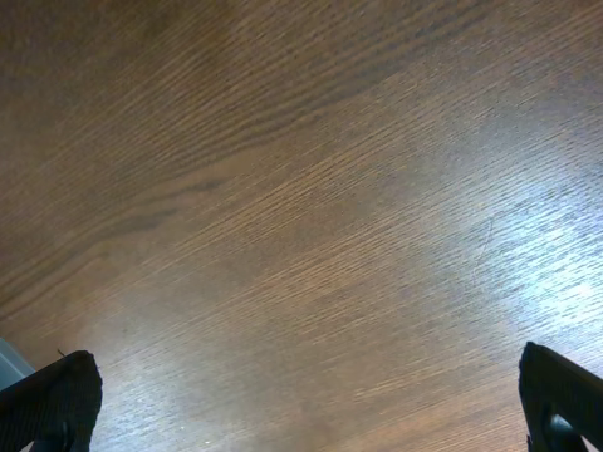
Compute the norm of the vector from pixel (64, 381) to pixel (295, 281). Answer in metres. Round it. ~0.19 metres.
What's the depth of pixel (342, 254) in this frame (metres)? Round it. ~0.26 metres.
Can you tell me whether pixel (485, 411) or pixel (548, 201) is closer to the camera? Pixel (548, 201).
what depth is pixel (58, 389) at
Answer in metres. Round it. ~0.08 metres.
Is pixel (295, 281) nearer to the camera than pixel (64, 381), or the other way round? Pixel (64, 381).
